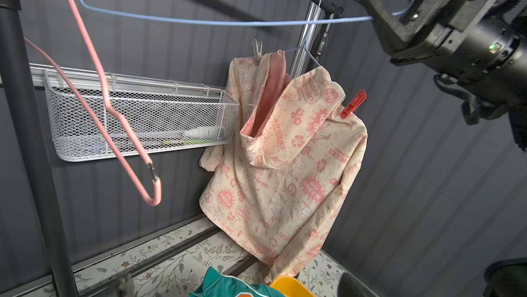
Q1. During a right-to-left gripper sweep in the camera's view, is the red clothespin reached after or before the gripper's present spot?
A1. before

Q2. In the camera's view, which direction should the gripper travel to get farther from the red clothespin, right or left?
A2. left

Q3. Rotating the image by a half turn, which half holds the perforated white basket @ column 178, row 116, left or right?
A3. right

